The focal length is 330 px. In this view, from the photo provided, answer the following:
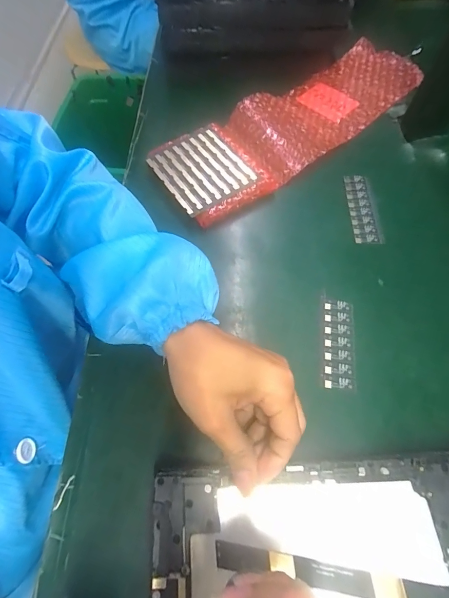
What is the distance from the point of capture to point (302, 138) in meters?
0.40

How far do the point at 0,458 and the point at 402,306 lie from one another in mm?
370

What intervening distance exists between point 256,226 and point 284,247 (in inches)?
1.56

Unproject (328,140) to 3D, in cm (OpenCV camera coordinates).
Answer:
(12.5, -19.5, 40.0)

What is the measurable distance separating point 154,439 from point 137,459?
1.9cm

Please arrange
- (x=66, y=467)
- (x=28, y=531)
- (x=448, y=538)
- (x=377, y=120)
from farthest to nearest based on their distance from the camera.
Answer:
(x=377, y=120) → (x=28, y=531) → (x=66, y=467) → (x=448, y=538)

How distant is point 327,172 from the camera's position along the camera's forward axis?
0.40m

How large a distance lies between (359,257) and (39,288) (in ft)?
1.00

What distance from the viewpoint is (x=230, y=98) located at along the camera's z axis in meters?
0.47

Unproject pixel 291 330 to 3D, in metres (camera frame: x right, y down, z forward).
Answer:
(0.060, 0.027, 0.315)

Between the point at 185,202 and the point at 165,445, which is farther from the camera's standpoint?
the point at 185,202

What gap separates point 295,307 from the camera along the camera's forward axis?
1.070ft

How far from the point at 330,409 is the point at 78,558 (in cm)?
21.5

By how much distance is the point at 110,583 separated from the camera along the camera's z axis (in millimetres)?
240

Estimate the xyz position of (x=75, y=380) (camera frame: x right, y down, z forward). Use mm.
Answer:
(-175, 94, 387)

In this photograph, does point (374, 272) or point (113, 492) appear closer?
point (113, 492)

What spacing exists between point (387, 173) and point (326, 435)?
11.99 inches

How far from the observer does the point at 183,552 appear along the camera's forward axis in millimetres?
226

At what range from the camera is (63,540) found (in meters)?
0.25

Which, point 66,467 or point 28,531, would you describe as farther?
point 28,531

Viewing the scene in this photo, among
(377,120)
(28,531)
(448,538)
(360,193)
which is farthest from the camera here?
(377,120)

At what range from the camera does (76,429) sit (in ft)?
0.93

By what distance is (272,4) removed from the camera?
0.39 meters
